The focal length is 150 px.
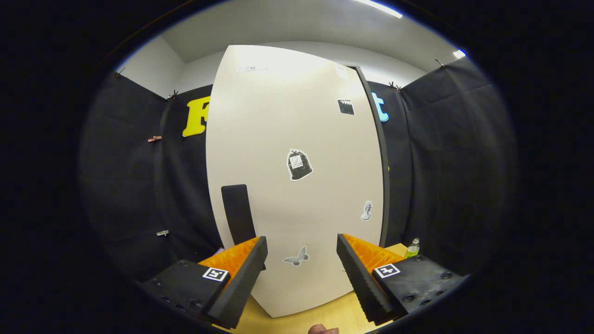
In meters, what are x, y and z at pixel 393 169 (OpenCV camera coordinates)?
(0.630, -0.027, 0.892)

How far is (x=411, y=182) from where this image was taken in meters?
0.905

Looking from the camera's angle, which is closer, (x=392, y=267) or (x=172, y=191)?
(x=392, y=267)

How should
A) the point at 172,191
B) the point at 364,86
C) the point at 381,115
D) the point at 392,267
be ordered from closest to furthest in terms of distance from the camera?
the point at 392,267
the point at 364,86
the point at 172,191
the point at 381,115

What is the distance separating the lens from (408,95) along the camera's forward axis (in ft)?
2.653

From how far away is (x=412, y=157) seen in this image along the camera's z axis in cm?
89.6

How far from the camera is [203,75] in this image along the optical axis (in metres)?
0.795

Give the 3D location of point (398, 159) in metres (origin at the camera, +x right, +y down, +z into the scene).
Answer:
(0.677, -0.105, 0.895)

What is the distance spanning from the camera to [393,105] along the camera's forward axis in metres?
0.893

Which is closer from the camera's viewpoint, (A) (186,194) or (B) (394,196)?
(A) (186,194)

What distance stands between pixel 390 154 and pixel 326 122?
2.683 feet

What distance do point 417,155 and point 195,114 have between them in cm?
156.9

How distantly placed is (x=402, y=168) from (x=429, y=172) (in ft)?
0.723

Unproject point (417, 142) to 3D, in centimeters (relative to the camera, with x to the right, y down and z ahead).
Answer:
(84.5, -25.5, 83.7)

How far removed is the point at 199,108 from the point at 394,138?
1343mm

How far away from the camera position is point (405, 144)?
0.900 metres

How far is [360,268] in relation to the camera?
0.260 ft

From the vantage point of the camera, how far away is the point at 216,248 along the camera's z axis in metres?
0.691

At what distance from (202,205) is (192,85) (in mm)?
1077

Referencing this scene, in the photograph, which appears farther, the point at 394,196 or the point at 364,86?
the point at 394,196

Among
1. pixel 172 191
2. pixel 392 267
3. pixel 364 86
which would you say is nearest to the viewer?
pixel 392 267

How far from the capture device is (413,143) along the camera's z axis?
0.879 meters

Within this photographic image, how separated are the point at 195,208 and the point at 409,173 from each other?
141.4 centimetres
